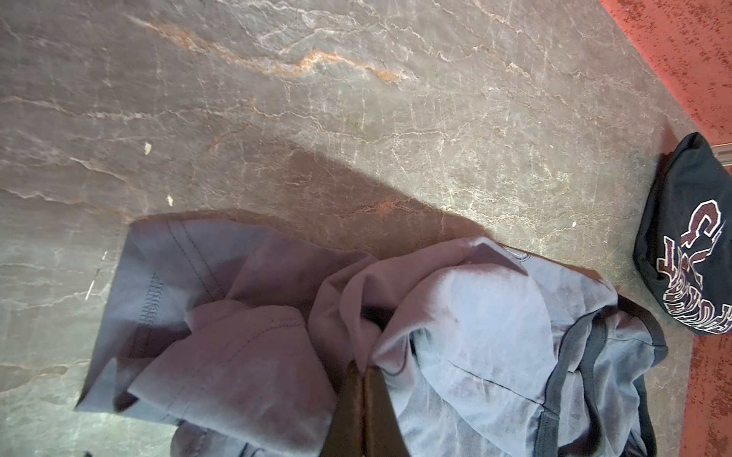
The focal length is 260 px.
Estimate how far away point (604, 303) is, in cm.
29.9
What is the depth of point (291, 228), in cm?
18.0
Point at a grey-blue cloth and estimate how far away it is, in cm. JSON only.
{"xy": [242, 313], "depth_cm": 13.3}
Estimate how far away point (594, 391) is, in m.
0.288
